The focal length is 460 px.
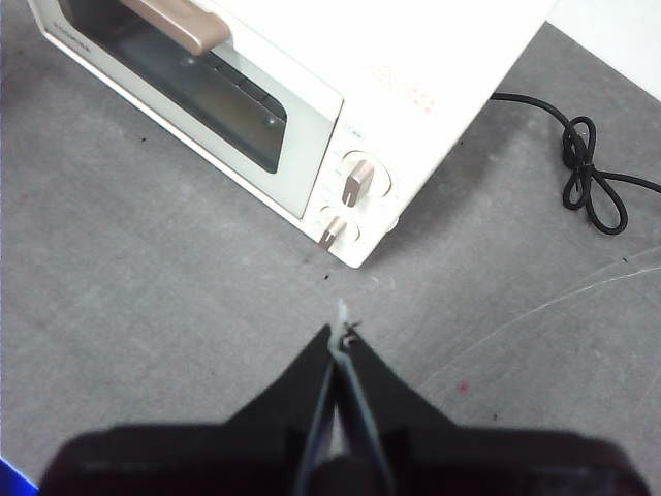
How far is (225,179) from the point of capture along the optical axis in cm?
44.7

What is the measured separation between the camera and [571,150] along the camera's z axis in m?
0.55

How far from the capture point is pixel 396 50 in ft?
0.92

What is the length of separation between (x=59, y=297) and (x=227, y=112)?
0.662 ft

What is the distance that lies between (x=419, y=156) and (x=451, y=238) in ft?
0.75

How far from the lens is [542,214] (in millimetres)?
525

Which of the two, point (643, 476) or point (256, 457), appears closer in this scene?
point (256, 457)

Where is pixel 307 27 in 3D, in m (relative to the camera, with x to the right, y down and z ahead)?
(-0.018, -0.127, 0.271)

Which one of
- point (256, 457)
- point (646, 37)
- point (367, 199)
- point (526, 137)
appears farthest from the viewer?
point (646, 37)

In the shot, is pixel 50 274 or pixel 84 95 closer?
pixel 50 274

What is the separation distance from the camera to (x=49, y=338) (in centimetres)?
35.5

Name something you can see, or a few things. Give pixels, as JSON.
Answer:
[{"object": "knotted cord", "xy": [589, 175]}]

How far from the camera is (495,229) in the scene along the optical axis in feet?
1.64

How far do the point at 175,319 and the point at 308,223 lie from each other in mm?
136

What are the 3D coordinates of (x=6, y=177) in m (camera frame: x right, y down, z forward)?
(-0.281, -0.059, 0.396)

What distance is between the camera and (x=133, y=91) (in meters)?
0.42

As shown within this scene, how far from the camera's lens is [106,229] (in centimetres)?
39.9

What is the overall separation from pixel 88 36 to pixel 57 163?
0.377ft
